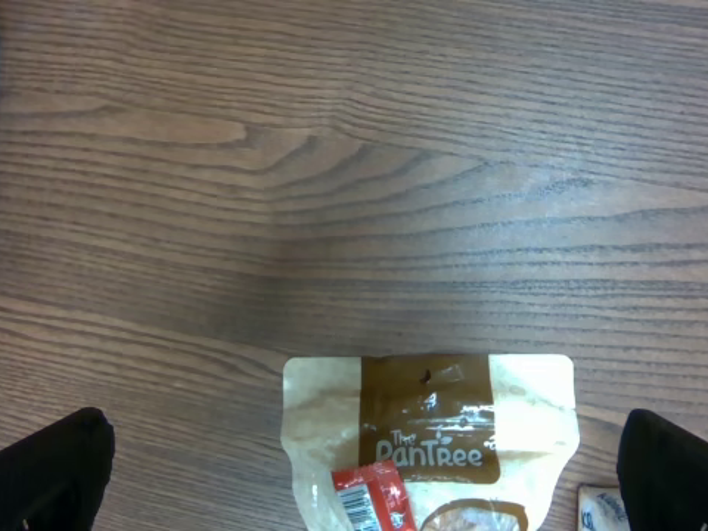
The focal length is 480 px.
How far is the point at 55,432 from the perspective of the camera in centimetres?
7.9

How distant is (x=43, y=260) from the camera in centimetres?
28.5

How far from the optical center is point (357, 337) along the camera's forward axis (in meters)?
0.265

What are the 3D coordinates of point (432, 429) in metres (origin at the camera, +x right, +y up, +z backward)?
(0.040, -0.084, -0.244)

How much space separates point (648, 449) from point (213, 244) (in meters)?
0.235

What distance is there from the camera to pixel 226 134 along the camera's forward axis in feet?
0.879

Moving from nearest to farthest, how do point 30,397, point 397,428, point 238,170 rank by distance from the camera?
1. point 397,428
2. point 238,170
3. point 30,397

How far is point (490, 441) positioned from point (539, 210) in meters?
0.122

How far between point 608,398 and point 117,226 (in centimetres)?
28.9

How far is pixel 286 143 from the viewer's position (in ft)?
0.866

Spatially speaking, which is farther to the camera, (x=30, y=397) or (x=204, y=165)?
(x=30, y=397)

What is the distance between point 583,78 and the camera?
0.244 m

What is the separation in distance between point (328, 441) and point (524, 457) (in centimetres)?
10.0

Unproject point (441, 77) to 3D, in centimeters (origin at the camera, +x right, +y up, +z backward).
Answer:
(4.6, 9.9, -25.2)

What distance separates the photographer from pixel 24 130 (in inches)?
11.11

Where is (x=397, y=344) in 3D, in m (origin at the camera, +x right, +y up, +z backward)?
(0.024, -0.043, -0.263)

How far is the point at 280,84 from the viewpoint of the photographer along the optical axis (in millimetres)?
263

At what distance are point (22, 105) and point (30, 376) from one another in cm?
16.2

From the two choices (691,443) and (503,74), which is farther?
(503,74)

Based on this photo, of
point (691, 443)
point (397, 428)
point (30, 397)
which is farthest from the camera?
point (30, 397)

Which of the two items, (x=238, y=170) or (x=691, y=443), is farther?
(x=238, y=170)

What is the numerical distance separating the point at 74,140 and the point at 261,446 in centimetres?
20.8

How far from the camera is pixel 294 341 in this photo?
27.0 cm
